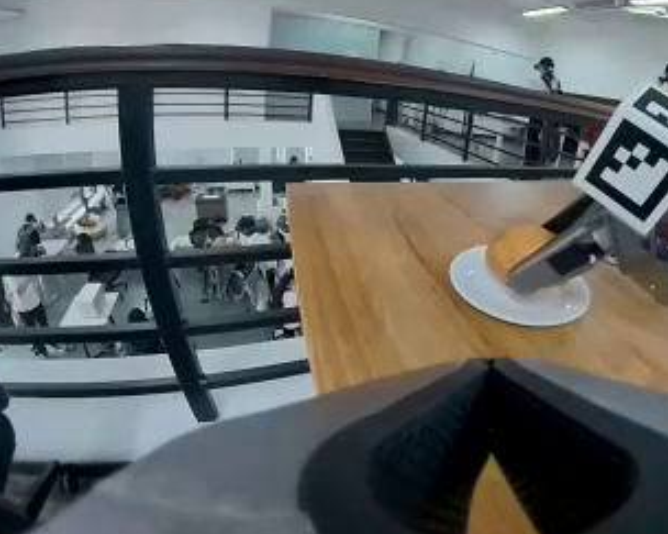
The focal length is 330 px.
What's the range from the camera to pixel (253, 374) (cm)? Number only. 99.7
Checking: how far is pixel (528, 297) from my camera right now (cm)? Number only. 30.8
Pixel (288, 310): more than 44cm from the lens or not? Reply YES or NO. YES
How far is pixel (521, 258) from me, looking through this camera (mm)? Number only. 284
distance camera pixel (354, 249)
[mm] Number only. 420
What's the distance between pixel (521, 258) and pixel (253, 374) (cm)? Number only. 87.2
